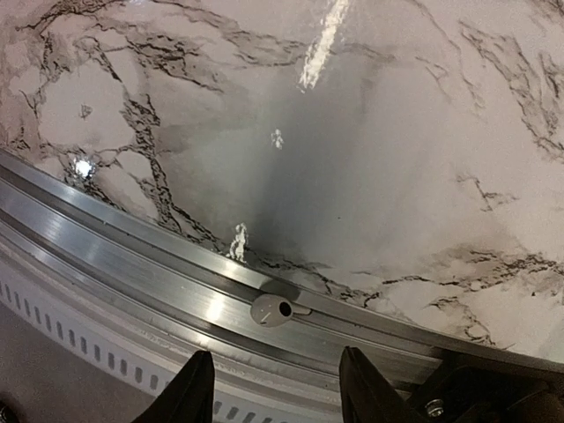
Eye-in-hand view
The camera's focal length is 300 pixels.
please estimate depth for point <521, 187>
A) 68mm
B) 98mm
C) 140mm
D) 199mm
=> B) 98mm
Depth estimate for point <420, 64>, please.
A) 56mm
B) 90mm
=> B) 90mm
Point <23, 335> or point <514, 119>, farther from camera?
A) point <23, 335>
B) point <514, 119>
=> A) point <23, 335>
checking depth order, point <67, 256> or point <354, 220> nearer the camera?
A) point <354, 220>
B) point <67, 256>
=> A) point <354, 220>
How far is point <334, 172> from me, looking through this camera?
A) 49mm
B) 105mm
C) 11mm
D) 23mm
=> B) 105mm
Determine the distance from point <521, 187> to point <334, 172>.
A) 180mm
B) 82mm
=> B) 82mm
